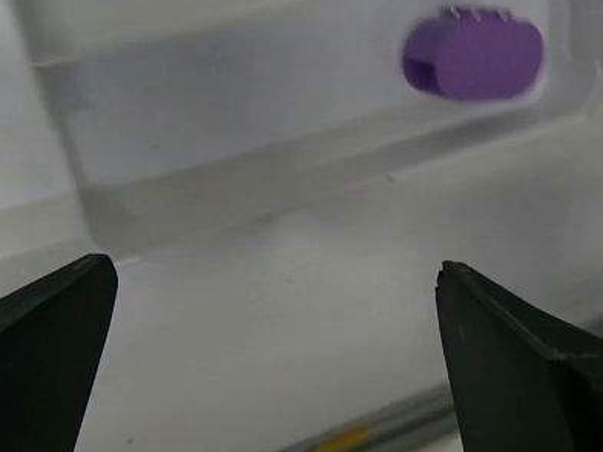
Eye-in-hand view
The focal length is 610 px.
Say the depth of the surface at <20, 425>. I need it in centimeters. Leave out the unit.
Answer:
10.2
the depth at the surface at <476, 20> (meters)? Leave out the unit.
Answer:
0.273
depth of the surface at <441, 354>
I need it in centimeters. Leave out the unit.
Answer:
39.3
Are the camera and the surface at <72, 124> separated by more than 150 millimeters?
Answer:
Yes.
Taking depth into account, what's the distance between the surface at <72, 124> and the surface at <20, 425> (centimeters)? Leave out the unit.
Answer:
17.3
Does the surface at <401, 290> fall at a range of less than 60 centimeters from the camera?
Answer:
Yes.
